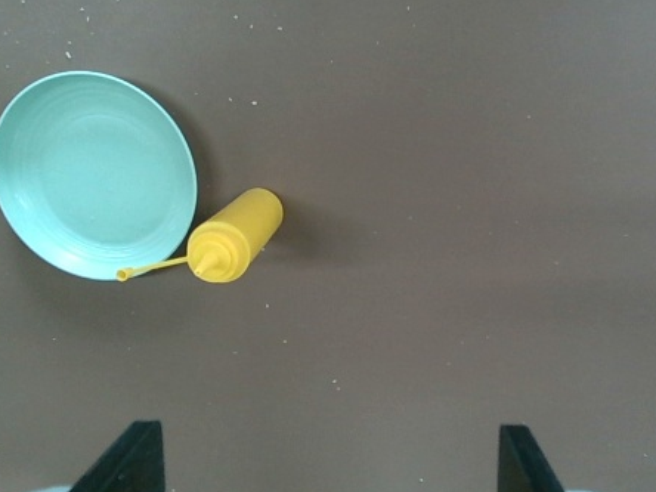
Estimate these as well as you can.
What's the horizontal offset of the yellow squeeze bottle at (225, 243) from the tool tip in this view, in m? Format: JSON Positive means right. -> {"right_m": -0.094}
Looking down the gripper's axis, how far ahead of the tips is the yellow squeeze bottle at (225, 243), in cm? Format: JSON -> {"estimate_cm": 25.2}
